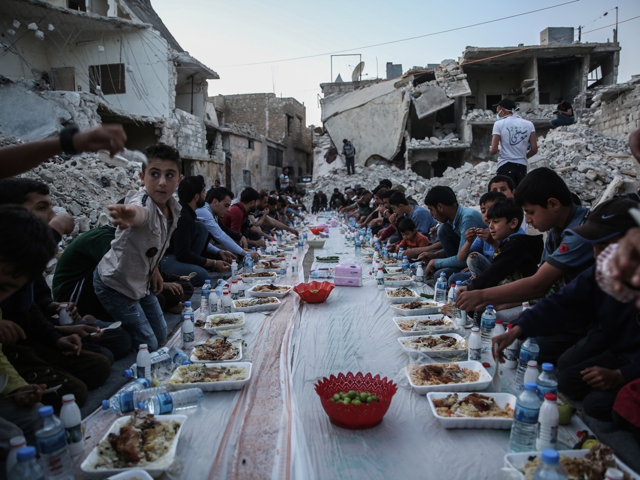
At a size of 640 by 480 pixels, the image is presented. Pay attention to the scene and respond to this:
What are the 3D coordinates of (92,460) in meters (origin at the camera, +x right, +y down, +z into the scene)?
(-0.97, 0.94, 1.88)

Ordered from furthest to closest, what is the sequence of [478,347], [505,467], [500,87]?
[500,87]
[478,347]
[505,467]

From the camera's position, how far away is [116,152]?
194cm

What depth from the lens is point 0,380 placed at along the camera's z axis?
198 centimetres

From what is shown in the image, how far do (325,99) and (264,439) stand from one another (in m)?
28.2

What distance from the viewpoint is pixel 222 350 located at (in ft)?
10.3

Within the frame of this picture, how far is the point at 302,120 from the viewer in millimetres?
37048

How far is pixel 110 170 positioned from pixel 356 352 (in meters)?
11.0

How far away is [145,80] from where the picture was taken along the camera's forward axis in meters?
17.6

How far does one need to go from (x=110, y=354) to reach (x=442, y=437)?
8.07ft

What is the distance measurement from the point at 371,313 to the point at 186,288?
7.69 feet

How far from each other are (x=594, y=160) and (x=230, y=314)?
12.0 metres

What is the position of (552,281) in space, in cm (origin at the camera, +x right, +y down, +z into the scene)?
(156, 28, 283)

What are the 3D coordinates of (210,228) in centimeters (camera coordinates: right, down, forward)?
(-167, -17, 669)

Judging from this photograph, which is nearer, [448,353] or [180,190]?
[448,353]

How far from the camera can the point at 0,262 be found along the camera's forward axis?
173 centimetres

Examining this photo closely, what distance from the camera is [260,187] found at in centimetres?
2720

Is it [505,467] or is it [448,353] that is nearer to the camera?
[505,467]

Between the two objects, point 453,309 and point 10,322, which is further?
point 453,309

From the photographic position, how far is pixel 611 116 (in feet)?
48.5

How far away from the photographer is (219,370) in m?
2.79

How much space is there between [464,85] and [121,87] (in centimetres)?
1629

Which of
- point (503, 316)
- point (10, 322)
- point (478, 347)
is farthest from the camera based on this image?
point (503, 316)
